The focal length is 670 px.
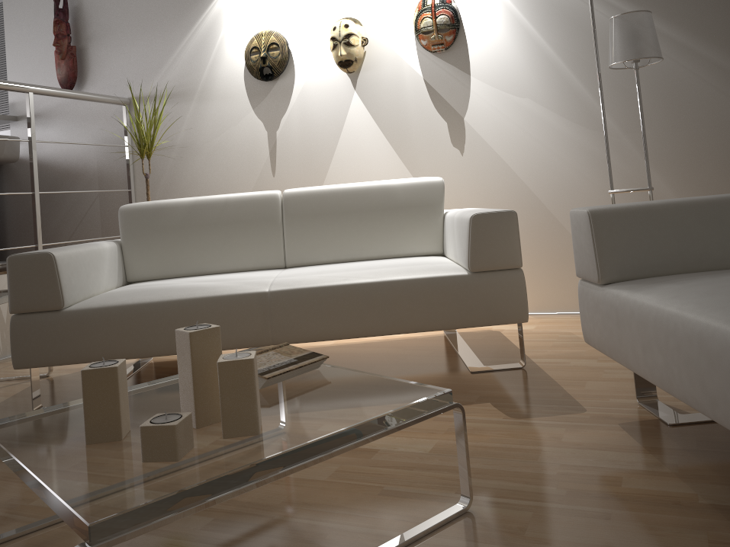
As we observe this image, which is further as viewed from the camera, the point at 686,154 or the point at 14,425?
the point at 686,154

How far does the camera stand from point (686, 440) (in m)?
1.72

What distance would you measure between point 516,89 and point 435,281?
1520 mm

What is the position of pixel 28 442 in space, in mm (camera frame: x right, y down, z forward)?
(-642, 317, 1341)

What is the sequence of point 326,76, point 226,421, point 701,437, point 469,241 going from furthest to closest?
point 326,76 → point 469,241 → point 701,437 → point 226,421

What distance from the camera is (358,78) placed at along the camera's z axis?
371 cm

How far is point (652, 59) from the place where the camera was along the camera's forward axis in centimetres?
264

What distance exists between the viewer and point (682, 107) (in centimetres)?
307

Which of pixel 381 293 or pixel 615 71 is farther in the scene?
pixel 615 71

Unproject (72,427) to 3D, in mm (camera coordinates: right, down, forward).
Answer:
(-589, 304, 1412)

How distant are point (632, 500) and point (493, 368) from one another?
108 cm

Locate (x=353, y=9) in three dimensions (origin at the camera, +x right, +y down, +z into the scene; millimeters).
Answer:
(-66, -1512, 3663)

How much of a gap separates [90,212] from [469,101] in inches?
110

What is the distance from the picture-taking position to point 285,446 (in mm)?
1192

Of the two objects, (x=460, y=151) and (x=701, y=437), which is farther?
(x=460, y=151)

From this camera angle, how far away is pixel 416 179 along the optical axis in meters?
2.98

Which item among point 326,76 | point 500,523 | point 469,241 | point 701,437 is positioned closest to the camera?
point 500,523

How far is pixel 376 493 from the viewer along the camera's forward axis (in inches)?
62.6

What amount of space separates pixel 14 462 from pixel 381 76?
9.45ft

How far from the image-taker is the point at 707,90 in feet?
9.88

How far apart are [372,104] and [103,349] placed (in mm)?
2043

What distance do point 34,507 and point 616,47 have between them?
2449 mm

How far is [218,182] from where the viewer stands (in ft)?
13.8
